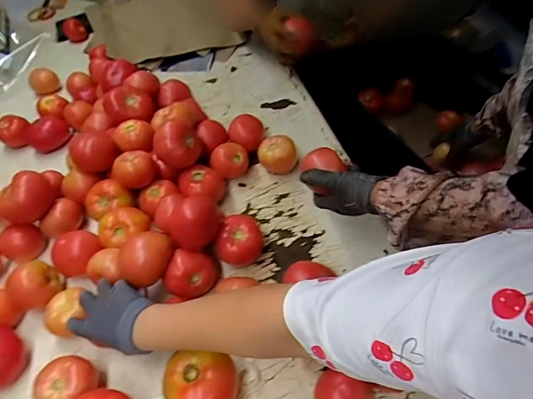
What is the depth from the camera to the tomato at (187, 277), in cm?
60.3
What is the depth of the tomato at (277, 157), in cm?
77.7
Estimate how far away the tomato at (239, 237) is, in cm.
64.5
